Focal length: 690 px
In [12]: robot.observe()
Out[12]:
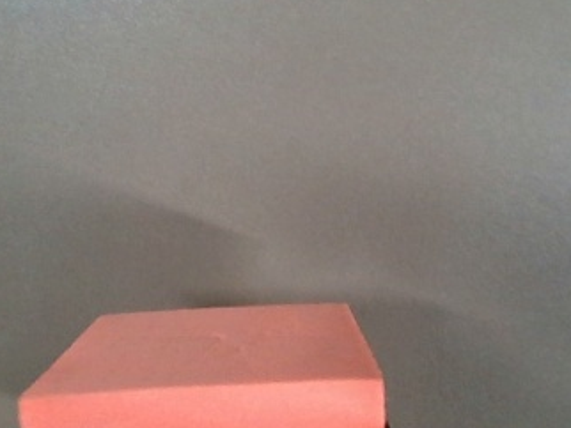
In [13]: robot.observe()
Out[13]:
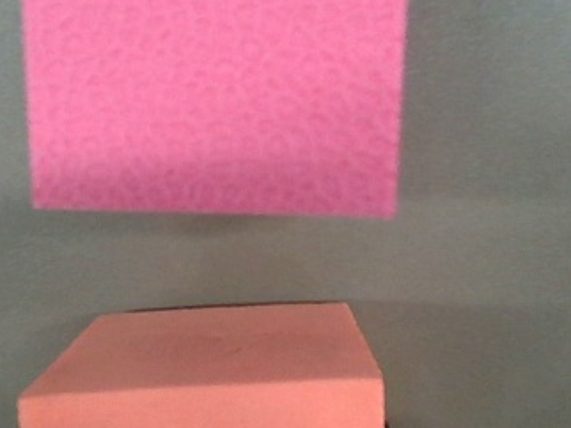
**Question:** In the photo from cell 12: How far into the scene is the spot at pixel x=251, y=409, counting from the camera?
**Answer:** 11.5 centimeters

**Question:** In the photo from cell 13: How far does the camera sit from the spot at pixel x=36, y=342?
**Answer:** 17.8 centimeters

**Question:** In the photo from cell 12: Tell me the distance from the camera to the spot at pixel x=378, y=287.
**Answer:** 22.5 centimeters

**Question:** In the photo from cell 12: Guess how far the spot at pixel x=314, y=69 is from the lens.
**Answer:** 21.2 centimeters

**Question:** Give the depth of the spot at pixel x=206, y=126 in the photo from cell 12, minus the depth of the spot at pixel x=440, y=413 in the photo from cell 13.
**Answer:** 3.7 centimeters

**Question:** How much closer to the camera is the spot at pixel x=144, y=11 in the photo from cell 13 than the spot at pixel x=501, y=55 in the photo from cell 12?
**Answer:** 10.8 centimeters

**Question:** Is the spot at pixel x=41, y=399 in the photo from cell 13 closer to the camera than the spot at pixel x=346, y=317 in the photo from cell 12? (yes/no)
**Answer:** Yes

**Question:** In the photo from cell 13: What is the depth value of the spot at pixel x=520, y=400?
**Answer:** 17.7 centimeters

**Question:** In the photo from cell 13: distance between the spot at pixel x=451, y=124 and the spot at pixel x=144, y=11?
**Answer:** 8.5 centimeters

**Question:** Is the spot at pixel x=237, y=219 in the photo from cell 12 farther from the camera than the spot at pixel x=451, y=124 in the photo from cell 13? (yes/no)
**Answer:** Yes

